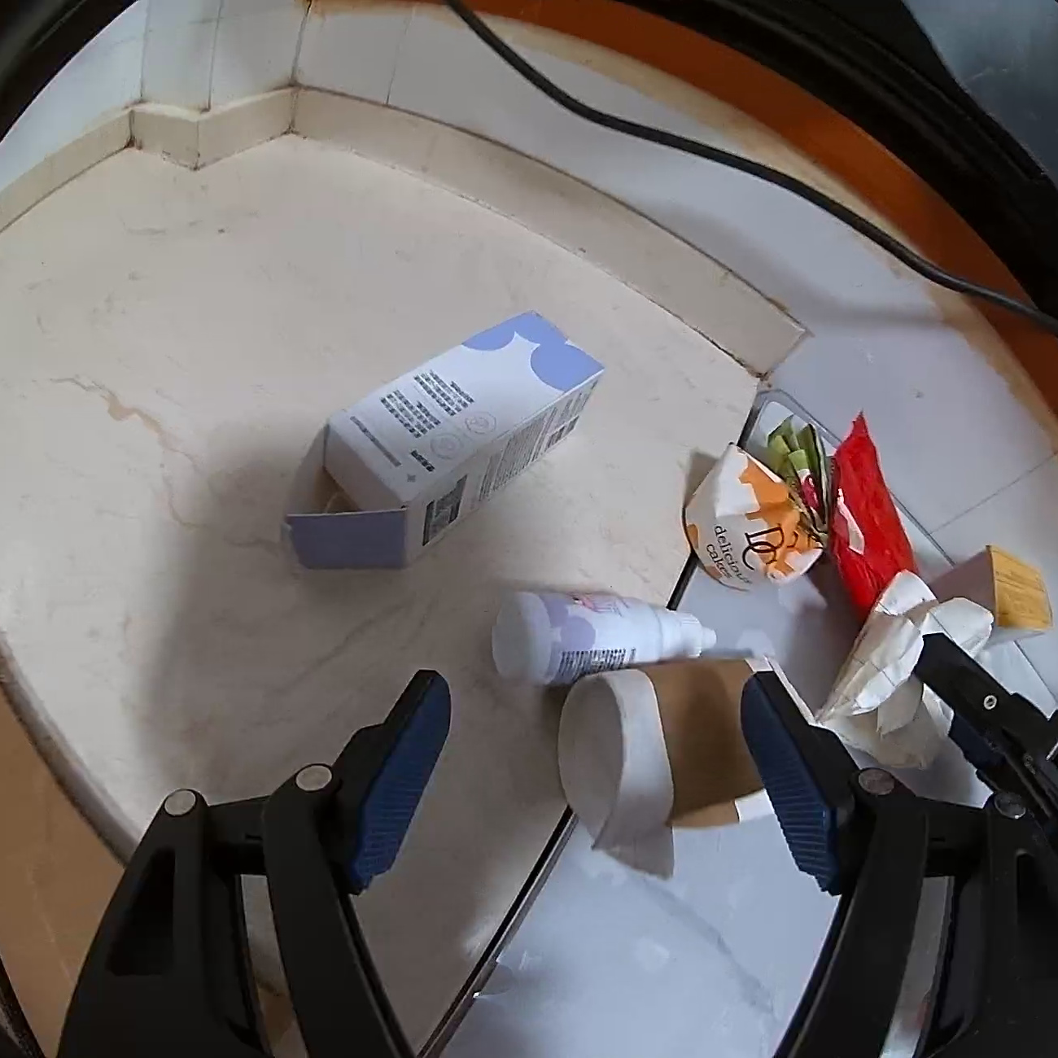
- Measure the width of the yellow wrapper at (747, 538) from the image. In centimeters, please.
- Roughly 5.0 centimeters
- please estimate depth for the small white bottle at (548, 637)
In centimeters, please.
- Roughly 11.8 centimeters
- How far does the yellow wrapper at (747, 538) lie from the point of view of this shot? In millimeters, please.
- Roughly 167 millimeters
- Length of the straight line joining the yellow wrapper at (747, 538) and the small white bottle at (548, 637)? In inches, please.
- Roughly 3.3 inches
